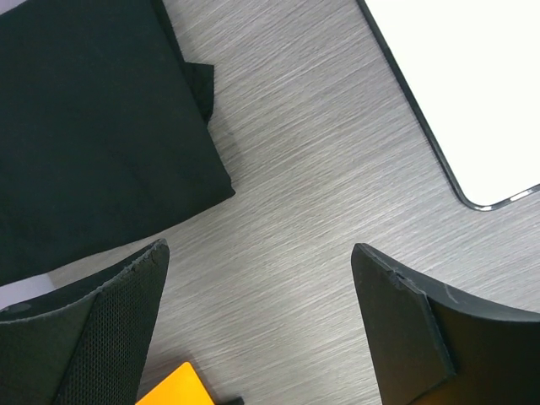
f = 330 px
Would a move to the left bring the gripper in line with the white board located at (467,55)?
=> No
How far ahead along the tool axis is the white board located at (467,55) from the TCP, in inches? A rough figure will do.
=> 8 inches
